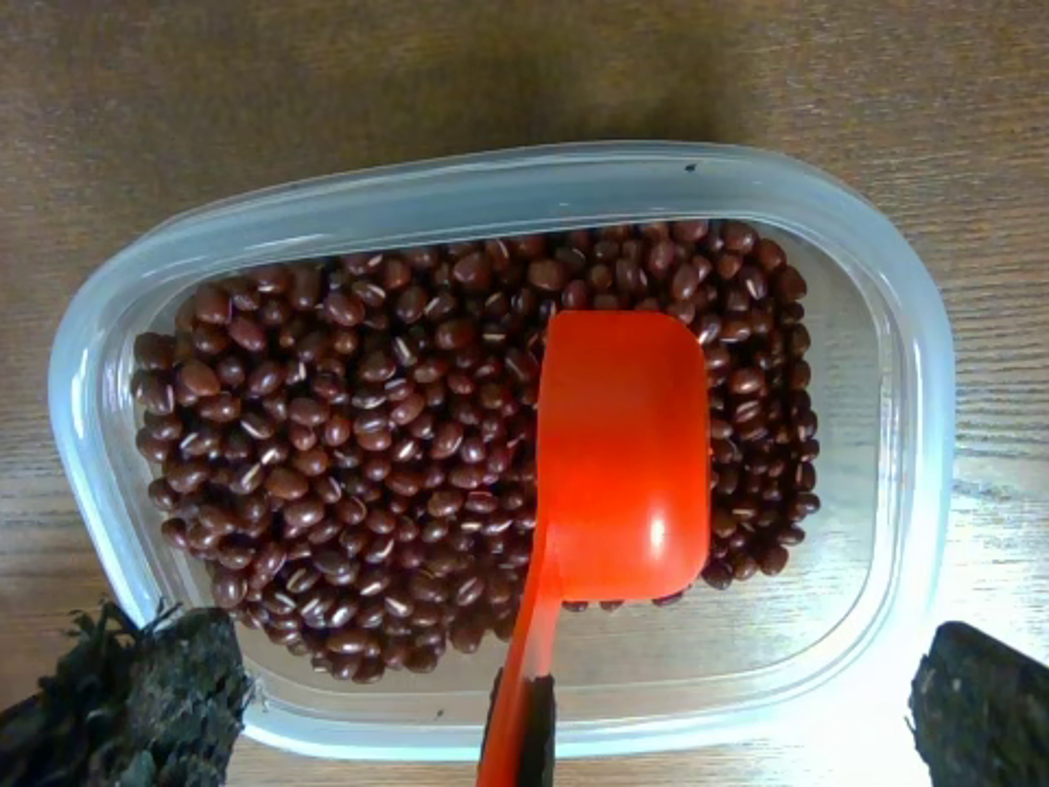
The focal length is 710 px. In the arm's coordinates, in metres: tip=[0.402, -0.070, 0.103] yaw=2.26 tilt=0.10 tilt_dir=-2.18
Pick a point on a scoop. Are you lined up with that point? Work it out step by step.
Scoop: pixel (621, 538)
Spot straight below the gripper: (593, 529)
Gap right in the picture ~ 0.005 m
Gap up in the picture ~ -0.002 m
Picture right, in the arm's axes = (cos(yaw), sin(yaw)) = (cos(2.26), sin(2.26)) = (-0.636, 0.772)
Picture up, in the arm's axes = (-sin(yaw), cos(yaw)) = (-0.772, -0.636)
Move = gap right * picture right + gap up * picture up = 0.005 * (-0.636, 0.772) + (-0.002) * (-0.772, -0.636) = (-0.002, 0.005) m
Goal = tip + move = (0.402, -0.070) + (-0.002, 0.005) = (0.400, -0.065) m
Length of the move = sqrt((-0.002)**2 + 0.005**2) = 0.005 m
Lined up (within 0.02 m)? 0.005 < 0.02, so yes
